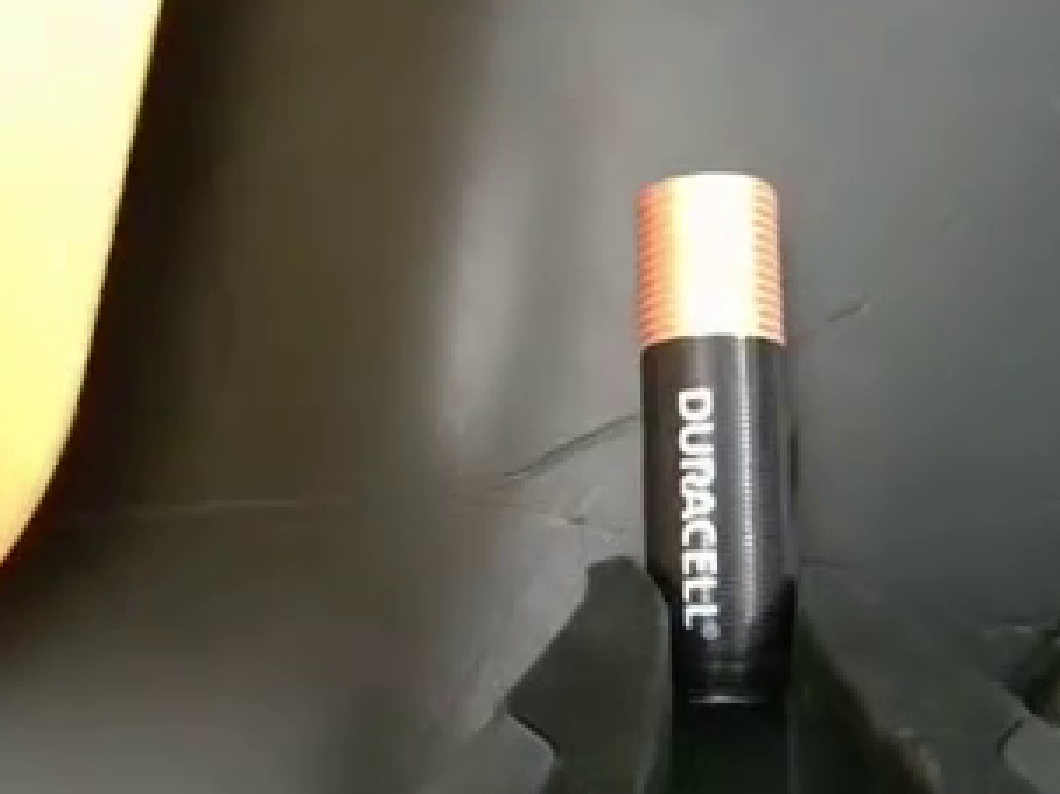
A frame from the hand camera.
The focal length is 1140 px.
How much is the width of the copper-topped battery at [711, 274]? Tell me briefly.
1.3 cm, roughly.
